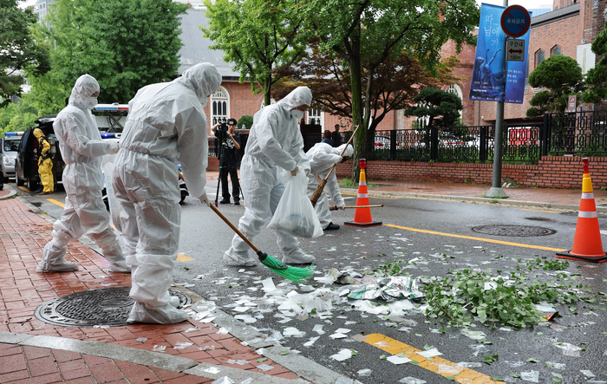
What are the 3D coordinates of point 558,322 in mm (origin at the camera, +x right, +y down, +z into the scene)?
(1860, 954, 3707)

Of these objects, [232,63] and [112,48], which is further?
[232,63]

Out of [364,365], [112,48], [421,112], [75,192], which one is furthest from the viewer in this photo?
[112,48]

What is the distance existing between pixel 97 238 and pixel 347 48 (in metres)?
11.9

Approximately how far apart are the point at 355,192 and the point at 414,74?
1079cm

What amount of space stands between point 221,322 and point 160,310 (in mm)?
452

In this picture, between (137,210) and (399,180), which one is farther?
(399,180)

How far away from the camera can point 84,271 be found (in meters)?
5.39

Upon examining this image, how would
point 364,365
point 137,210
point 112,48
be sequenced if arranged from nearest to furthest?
point 364,365
point 137,210
point 112,48

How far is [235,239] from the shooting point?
574 cm

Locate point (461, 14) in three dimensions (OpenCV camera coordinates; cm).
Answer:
(466, -524, 1499)

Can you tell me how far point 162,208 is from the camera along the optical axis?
3703 millimetres

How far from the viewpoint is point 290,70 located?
2458cm

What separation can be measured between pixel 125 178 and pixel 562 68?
22204 mm

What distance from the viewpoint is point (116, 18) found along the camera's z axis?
98.6 feet

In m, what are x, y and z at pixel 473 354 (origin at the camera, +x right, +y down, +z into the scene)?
(1.07, 1.02, 3.20)

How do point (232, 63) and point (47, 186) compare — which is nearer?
point (47, 186)

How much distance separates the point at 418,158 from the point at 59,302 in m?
15.6

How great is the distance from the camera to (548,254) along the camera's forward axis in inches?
235

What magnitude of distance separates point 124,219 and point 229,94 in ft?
141

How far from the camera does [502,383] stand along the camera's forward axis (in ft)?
9.21

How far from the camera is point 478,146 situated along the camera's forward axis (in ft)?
53.5

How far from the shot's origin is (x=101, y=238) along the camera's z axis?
5363 mm
